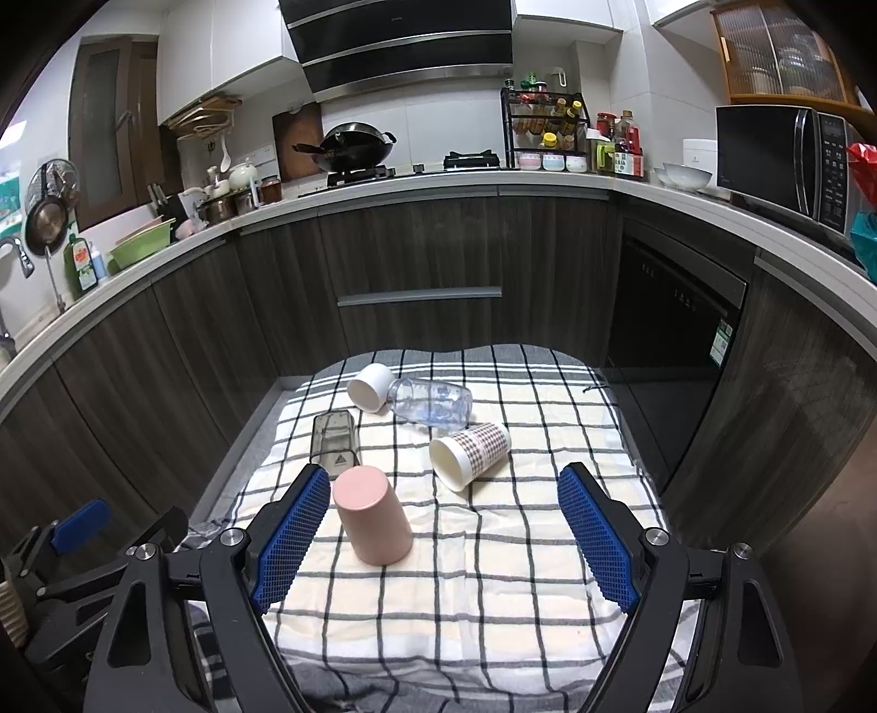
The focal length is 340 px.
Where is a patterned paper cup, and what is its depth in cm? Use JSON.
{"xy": [461, 456], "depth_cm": 39.4}
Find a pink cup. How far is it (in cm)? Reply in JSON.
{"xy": [370, 511], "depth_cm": 29.6}
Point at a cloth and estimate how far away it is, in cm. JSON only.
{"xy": [494, 615], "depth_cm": 28.2}
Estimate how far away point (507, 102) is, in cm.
102.8
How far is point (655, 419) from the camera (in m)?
0.79
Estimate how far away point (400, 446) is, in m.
0.50
